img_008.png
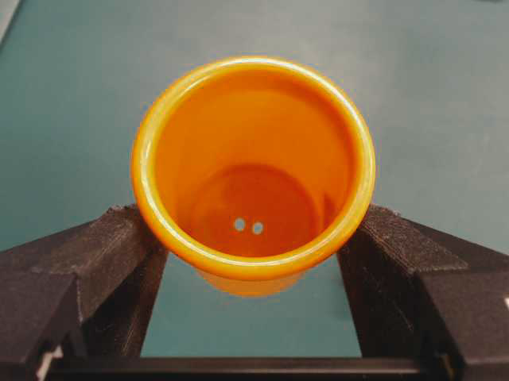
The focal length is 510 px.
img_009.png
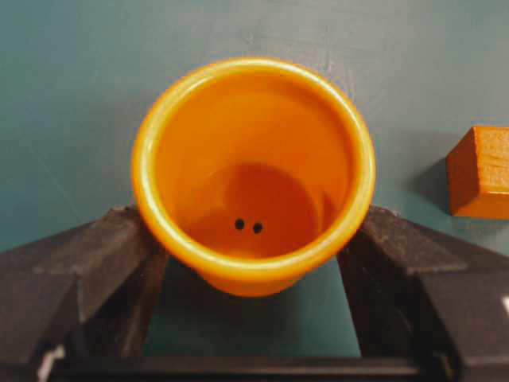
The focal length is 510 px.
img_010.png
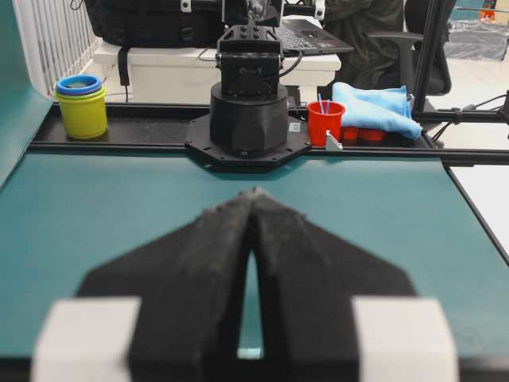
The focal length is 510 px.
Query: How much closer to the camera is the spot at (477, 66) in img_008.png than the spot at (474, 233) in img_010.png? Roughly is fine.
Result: 20 centimetres.
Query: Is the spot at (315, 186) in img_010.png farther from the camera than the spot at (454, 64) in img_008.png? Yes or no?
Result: Yes.
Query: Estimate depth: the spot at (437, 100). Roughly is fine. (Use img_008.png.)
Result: About 39 centimetres.
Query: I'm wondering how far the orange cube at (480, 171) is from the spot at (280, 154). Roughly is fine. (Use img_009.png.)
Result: About 7 centimetres.
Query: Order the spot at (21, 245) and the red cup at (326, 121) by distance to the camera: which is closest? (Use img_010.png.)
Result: The spot at (21, 245).
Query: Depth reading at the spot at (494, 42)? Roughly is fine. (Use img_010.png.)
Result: About 367 centimetres.
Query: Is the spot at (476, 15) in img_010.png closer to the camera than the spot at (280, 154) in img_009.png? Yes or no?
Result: No.
